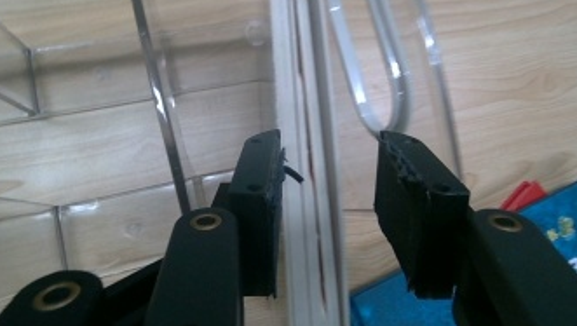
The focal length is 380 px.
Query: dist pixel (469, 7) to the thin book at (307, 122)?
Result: 258 mm
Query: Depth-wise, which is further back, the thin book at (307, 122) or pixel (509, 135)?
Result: pixel (509, 135)
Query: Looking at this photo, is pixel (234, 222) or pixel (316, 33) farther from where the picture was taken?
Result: pixel (316, 33)
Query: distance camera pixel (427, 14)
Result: 280 mm
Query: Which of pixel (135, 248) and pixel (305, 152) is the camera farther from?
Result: pixel (135, 248)
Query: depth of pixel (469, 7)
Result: 294 mm
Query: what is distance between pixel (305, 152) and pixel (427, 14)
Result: 231 mm
